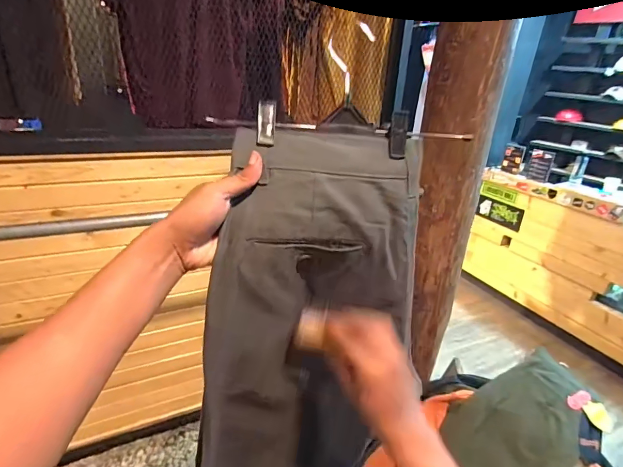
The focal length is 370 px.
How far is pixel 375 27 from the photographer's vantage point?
1326 mm

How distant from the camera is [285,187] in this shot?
379 millimetres

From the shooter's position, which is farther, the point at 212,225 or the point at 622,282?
the point at 622,282

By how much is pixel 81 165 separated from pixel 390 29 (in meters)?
1.118

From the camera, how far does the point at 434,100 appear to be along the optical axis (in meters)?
1.011

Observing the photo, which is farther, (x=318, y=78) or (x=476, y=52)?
(x=318, y=78)

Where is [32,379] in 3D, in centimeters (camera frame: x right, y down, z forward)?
(-20.3, 10.6, 26.8)

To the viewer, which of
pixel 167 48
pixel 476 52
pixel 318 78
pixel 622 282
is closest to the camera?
pixel 476 52

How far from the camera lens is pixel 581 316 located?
2374mm

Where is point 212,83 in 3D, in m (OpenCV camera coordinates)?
(-0.307, -0.466, 1.142)

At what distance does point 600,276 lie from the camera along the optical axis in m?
2.245

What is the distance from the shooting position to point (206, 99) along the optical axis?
1.153m

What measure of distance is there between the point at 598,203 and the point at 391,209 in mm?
2324

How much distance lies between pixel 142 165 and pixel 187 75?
0.302m

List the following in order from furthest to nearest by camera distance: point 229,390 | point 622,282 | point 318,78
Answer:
1. point 622,282
2. point 318,78
3. point 229,390

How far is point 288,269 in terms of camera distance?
15.98 inches

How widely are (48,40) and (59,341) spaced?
41.67 inches

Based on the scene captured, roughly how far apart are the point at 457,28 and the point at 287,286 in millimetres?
861

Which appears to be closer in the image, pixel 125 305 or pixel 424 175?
pixel 125 305

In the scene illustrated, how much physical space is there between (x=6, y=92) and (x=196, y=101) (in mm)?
497

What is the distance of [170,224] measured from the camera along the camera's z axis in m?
0.351

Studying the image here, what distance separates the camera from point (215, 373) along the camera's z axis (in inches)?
17.15

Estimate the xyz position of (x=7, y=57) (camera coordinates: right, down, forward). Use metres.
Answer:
(-0.810, -0.469, 0.982)
